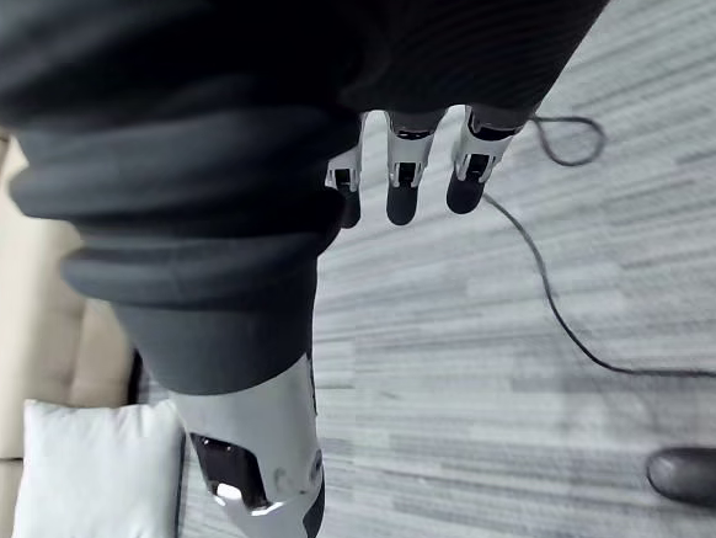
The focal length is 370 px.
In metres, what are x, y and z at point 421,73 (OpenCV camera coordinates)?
(0.011, -0.033, 0.066)

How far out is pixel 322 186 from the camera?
6.3cm

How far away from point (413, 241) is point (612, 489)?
502mm

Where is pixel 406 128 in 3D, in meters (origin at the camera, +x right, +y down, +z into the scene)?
(0.018, -0.052, 0.142)

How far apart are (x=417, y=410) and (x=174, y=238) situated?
2.229 ft

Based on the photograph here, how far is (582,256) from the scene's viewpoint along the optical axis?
59.1 centimetres

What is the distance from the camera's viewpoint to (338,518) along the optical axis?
69.1 centimetres

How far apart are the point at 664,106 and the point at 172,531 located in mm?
1391

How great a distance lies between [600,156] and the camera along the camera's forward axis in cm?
61.5

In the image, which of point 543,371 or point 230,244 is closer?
point 230,244

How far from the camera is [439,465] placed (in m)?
0.618

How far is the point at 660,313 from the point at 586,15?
0.599 metres

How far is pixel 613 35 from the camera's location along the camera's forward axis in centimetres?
65.5

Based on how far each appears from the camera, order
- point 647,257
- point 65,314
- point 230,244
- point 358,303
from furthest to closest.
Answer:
1. point 65,314
2. point 358,303
3. point 647,257
4. point 230,244

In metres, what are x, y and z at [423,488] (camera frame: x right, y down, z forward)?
(0.114, 0.378, 0.621)

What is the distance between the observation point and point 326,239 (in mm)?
64

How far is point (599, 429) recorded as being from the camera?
519 mm

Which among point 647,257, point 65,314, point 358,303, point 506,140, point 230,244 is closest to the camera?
point 230,244

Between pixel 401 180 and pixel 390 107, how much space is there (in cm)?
10.3

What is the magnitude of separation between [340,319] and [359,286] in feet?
0.283

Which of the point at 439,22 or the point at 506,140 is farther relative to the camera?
the point at 506,140

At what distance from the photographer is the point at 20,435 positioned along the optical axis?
955mm

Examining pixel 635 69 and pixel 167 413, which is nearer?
pixel 635 69
